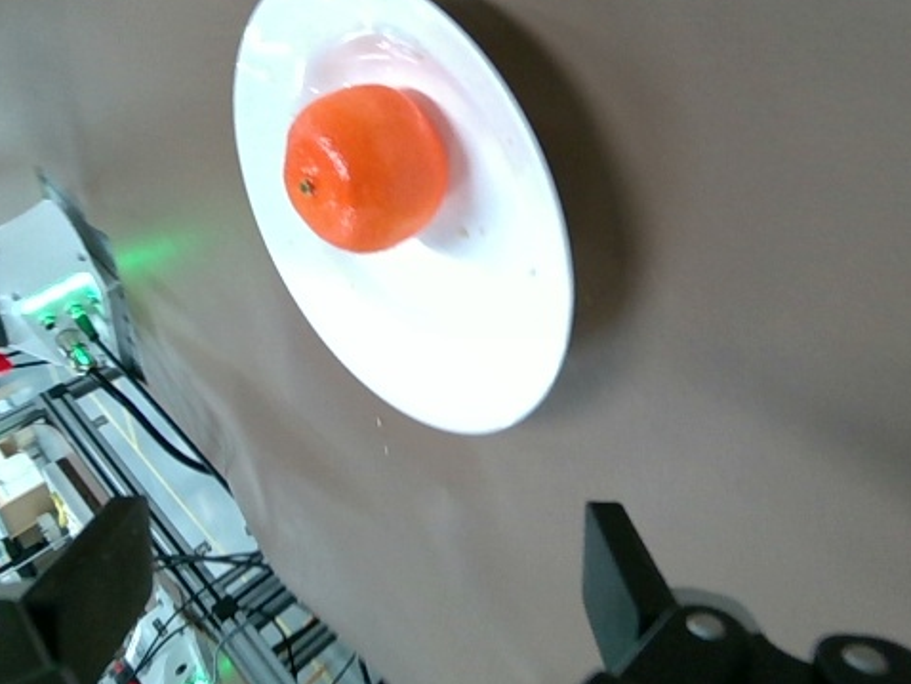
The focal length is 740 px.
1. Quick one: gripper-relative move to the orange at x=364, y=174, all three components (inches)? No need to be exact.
Move 0 in left, 3 in up and 5 in forward.
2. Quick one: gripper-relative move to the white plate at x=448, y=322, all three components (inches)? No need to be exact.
Move 1 in right, 0 in up and 8 in forward.
